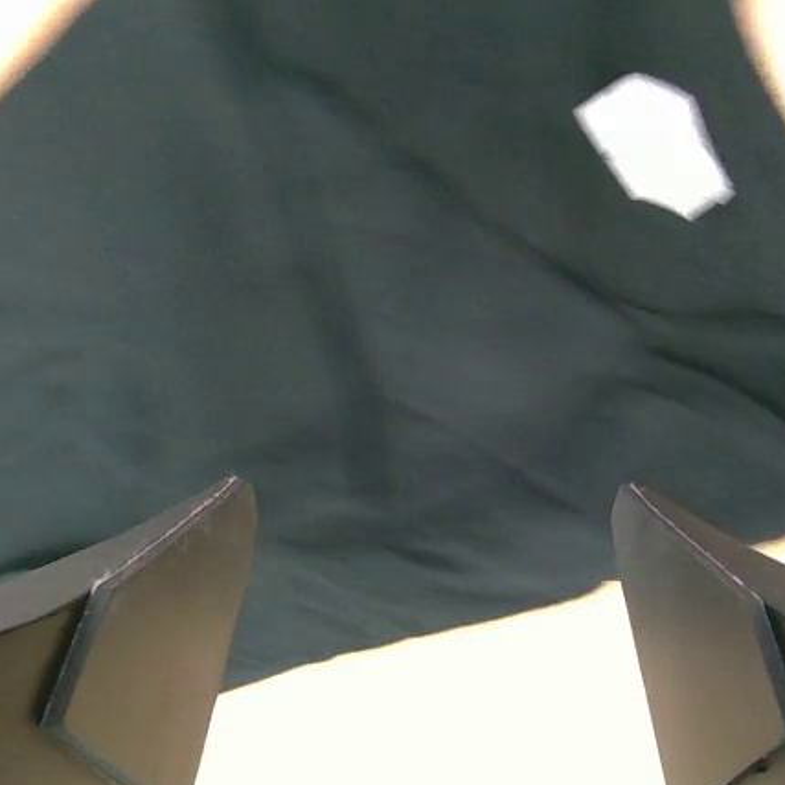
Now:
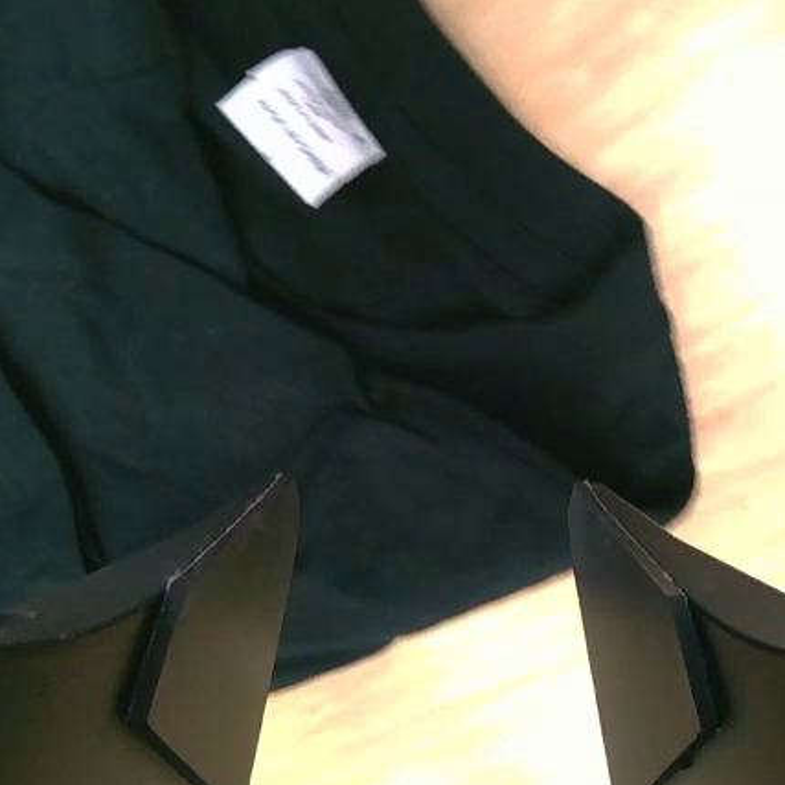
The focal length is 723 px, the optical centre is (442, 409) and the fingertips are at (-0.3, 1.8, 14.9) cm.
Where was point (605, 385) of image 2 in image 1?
out of view
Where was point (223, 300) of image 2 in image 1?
[535, 275]
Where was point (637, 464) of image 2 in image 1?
out of view
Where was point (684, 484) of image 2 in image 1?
out of view
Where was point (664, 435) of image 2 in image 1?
out of view
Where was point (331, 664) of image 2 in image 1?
[548, 600]
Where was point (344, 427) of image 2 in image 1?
[610, 392]
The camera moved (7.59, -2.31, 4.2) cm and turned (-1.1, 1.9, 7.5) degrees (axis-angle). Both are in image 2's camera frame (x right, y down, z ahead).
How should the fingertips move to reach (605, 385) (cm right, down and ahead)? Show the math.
In image 1: out of view, so can't triangulate
Estimated depth ≈ 18.6 cm
Right of the camera = (x − centre x) × depth ÷ focal length = (605 − 442) × 18.6 ÷ 723 = 4.2 cm
Down from the camera = (y − centre y) × depth ÷ focal length = (385 − 409) × 18.6 ÷ 723 = -0.6 cm
Offset = (right, down, depth) − fingertips = (4.2, -0.6, 18.6) − (-0.3, 1.8, 14.9) = (4.5, -2.4, 3.7) cm
Between the fingers? no
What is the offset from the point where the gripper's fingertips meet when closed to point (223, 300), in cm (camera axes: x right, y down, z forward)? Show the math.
In image 1: (535, 275)
Lens distortion: small
Corrected for the turn = (535, 275) rotated by (1.1, -1.9, -7.5) degrees = (492, 252)
Parallax in x = 492 − 223 = 269 px
Pixels from centre = 492 − 442 = 50 px
Depth = (focal length × move right − pixels from centre × move ahead) ÷ parallax = (723 × 7.59 − 50 × 4.2) ÷ 269 = (5487.57 − 210) ÷ 269 = 5277.57 ÷ 269 = 19.6 cm
Right of the camera = (x − centre x) × depth ÷ focal length = (223 − 442) × 19.6 ÷ 723 = -5.9 cm
Down from the camera = (y − centre y) × depth ÷ focal length = (300 − 409) × 19.6 ÷ 723 = -3.0 cm
Offset = (right, down, depth) − fingertips = (-5.9, -3.0, 19.6) − (-0.3, 1.8, 14.9) = (-5.6, -4.8, 4.7) cm
Between the fingers? no
